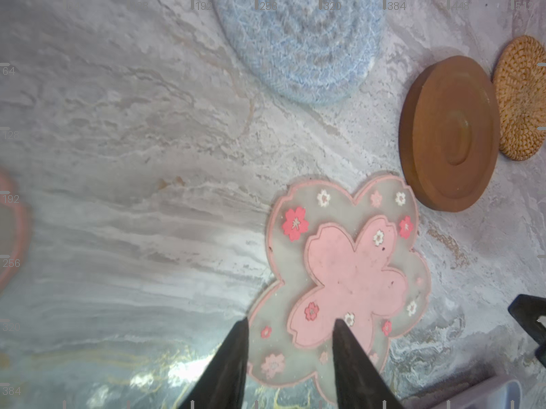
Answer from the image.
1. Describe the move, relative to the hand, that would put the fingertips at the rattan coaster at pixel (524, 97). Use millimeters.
228mm to the right, then 72mm up, then 175mm forward.
